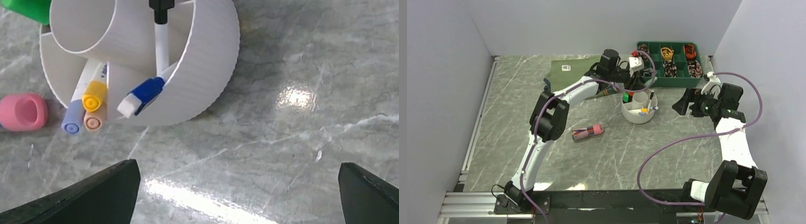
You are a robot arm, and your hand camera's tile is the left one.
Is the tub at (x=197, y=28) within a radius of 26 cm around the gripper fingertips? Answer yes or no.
Yes.
